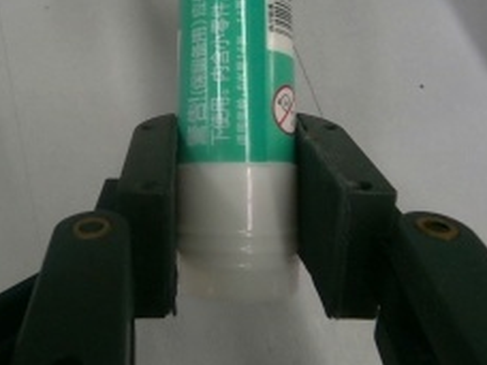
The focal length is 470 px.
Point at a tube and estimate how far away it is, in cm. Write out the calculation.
Pixel: (236, 50)
Edge pixels: (180, 86), (293, 86)
Size in the image = 293 − 180 = 113 px
Physical size ≈ 2.0 cm
Depth = focal length × physical size ÷ size in the image = 470 × 2.0 ÷ 113 = 8.3 cm
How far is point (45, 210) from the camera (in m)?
0.137
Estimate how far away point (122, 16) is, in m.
0.156
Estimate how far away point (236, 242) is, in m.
0.075
